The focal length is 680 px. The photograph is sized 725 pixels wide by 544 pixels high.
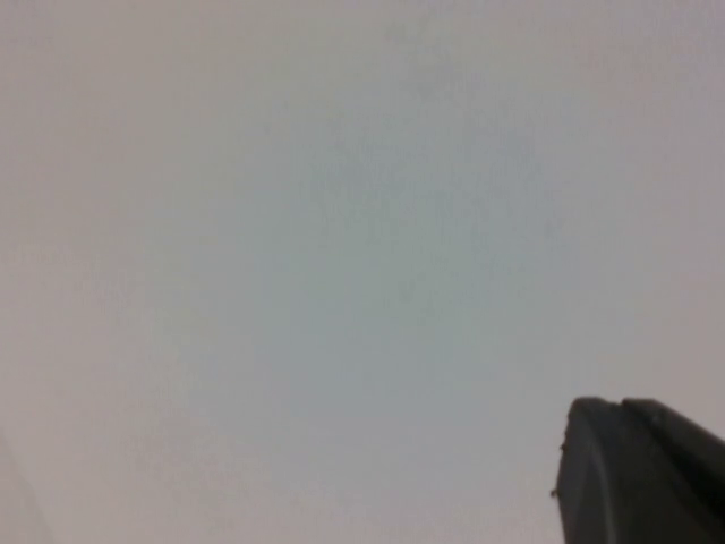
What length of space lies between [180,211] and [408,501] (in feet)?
0.87

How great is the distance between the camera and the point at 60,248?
0.48 metres

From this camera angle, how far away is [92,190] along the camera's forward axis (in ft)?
1.54

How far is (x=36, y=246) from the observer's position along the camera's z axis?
485 mm

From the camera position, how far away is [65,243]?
48.2 centimetres

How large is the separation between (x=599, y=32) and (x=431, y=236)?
156 millimetres

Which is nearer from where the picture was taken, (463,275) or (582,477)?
(582,477)

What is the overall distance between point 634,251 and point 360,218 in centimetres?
17.6

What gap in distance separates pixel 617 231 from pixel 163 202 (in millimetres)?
299

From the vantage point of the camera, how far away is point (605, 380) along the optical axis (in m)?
0.46

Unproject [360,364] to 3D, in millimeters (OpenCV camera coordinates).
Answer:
(4, 59, 481)

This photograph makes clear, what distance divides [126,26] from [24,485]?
0.35 metres

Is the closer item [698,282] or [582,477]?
[582,477]

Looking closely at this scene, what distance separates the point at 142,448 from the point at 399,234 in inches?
9.94

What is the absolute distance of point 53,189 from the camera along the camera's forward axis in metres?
0.47

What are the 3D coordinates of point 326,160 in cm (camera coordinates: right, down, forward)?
(-1.8, -7.9, 44.7)

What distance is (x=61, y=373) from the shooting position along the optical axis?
1.667 ft

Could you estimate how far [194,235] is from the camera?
471 mm

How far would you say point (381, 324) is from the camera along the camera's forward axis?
1.546ft

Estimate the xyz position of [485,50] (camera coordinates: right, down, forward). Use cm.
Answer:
(7.9, -14.0, 41.8)
